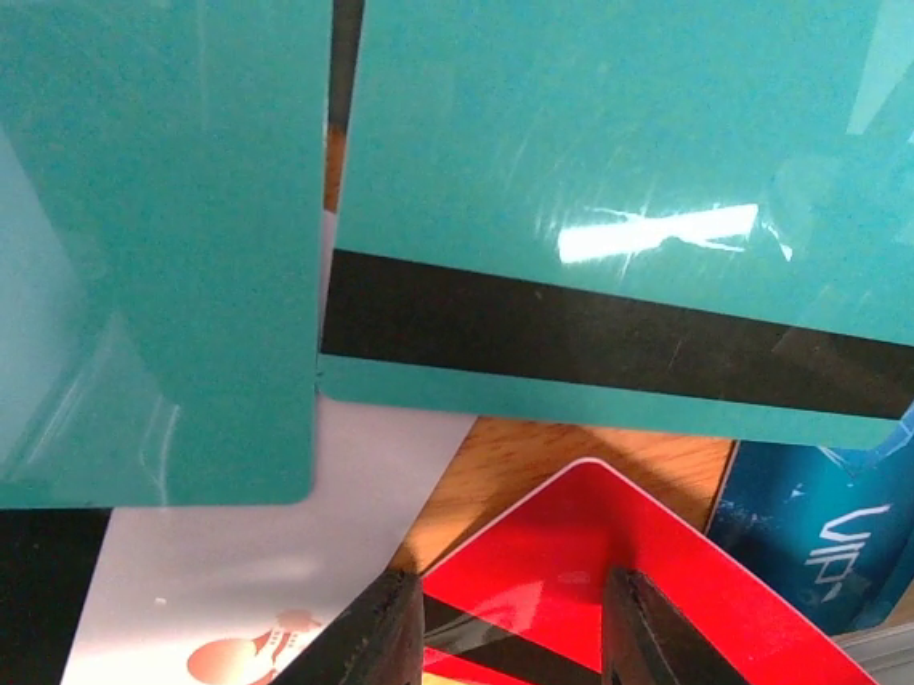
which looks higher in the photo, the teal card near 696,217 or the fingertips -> The teal card near 696,217.
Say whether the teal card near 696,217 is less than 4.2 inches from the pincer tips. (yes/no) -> Yes.
